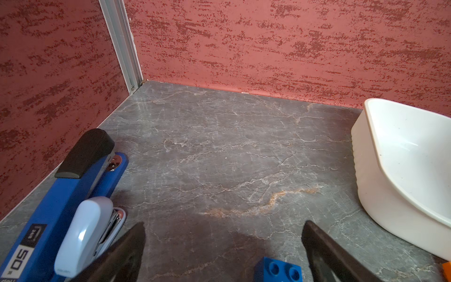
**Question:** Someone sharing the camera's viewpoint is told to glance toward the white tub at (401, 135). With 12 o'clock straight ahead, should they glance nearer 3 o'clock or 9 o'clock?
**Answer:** 3 o'clock.

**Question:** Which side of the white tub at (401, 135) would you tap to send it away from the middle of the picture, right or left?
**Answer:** Left.

